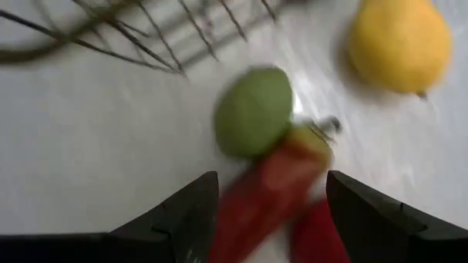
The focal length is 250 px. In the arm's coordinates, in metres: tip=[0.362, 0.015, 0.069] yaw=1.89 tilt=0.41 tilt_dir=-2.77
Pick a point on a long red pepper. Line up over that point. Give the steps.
Long red pepper: pixel (265, 196)
Spot straight below the gripper: (270, 175)
Gap right in the picture ≈ -0.003 m
Gap up in the picture ≈ -0.012 m
Picture right, in the arm's axes = (cos(yaw), sin(yaw)) = (cos(1.89), sin(1.89)) = (-0.314, 0.949)
Picture up, in the arm's axes = (-sin(yaw), cos(yaw)) = (-0.949, -0.314)
Move = gap right × picture right + gap up × picture up = -0.003 × (-0.314, 0.949) + (-0.012) × (-0.949, -0.314) = (0.012, 0.001) m
Goal = tip + move = (0.362, 0.015) + (0.012, 0.001) = (0.374, 0.016) m
Length of the move = √(0.012² + 0.001²) = 0.012 m
Lined up already (within 0.02 m)? 0.012 < 0.02, so yes
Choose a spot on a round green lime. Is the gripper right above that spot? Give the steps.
Round green lime: pixel (253, 113)
Spot straight below the gripper: (270, 175)
Gap right in the picture ≈ -0.011 m
Gap up in the picture ≈ 0.035 m
Picture right, in the arm's axes = (cos(yaw), sin(yaw)) = (cos(1.89), sin(1.89)) = (-0.314, 0.949)
Picture up, in the arm's axes = (-sin(yaw), cos(yaw)) = (-0.949, -0.314)
Move = gap right × picture right + gap up × picture up = -0.011 × (-0.314, 0.949) + 0.035 × (-0.949, -0.314) = (-0.030, -0.021) m
Goal = tip + move = (0.362, 0.015) + (-0.030, -0.021) = (0.332, -0.006) m
Length of the move = √((-0.030)² + (-0.021)²) = 0.037 m
Lined up (within 0.02 m)? 0.037 ≥ 0.02, so no
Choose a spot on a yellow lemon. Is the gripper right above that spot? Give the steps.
Yellow lemon: pixel (399, 42)
Spot straight below the gripper: (270, 175)
Gap right in the picture ≈ 0.073 m
Gap up in the picture ≈ 0.076 m
Picture right, in the arm's axes = (cos(yaw), sin(yaw)) = (cos(1.89), sin(1.89)) = (-0.314, 0.949)
Picture up, in the arm's axes = (-sin(yaw), cos(yaw)) = (-0.949, -0.314)
Move = gap right × picture right + gap up × picture up = 0.073 × (-0.314, 0.949) + 0.076 × (-0.949, -0.314) = (-0.095, 0.045) m
Goal = tip + move = (0.362, 0.015) + (-0.095, 0.045) = (0.267, 0.060) m
Length of the move = √((-0.095)² + 0.045²) = 0.105 m
Lined up (within 0.02 m)? 0.105 ≥ 0.02, so no
